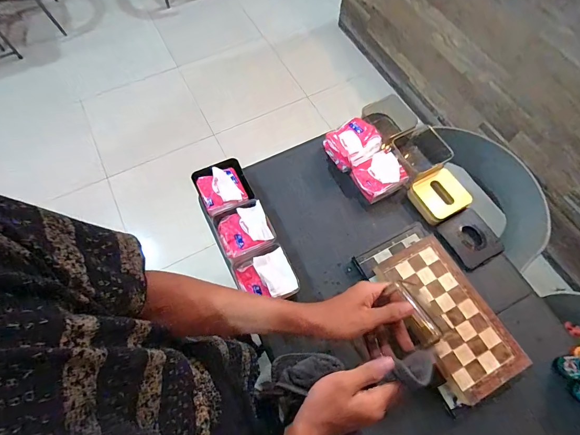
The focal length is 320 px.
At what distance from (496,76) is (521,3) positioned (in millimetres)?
283

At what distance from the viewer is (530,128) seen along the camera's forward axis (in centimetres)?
137.8

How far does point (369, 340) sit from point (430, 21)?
1.772m

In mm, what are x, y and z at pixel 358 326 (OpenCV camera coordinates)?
(85, 135, 403)

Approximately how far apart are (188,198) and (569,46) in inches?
70.10

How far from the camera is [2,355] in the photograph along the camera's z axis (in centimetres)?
19.0

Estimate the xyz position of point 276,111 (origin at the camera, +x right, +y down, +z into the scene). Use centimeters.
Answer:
(-8.2, -63.6, 194.0)

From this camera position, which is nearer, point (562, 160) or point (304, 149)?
point (304, 149)

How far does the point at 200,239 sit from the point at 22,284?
5.340 feet

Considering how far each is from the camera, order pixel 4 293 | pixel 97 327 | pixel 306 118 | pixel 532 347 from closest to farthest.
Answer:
pixel 4 293 → pixel 97 327 → pixel 532 347 → pixel 306 118

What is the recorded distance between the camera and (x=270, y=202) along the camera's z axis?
0.827 metres

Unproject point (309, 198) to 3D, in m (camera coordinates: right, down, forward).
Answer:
(0.052, -0.050, 0.841)

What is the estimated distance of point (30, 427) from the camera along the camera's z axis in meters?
0.189

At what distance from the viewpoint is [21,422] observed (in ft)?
0.608

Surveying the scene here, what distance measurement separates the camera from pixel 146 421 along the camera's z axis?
1.002 feet

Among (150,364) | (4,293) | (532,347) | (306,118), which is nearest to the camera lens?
(4,293)

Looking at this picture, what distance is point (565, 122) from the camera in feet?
4.136

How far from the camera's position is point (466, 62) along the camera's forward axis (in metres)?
1.626

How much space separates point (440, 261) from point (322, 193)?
0.326 metres

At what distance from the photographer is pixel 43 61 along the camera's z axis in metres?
2.106

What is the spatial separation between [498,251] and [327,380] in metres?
0.592

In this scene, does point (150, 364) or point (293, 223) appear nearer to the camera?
point (150, 364)
